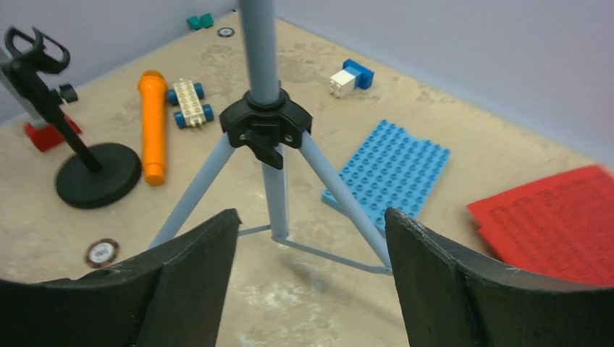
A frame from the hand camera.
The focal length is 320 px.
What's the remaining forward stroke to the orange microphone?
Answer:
0.314 m ahead.
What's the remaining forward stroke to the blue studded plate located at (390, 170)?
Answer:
0.251 m ahead.
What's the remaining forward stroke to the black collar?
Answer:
0.088 m ahead.
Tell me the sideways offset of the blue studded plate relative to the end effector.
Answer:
0.119 m right, approximately.
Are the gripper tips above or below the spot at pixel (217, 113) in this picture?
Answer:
The gripper tips appear below the spot at pixel (217, 113) in the picture.
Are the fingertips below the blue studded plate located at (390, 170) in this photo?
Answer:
Yes.
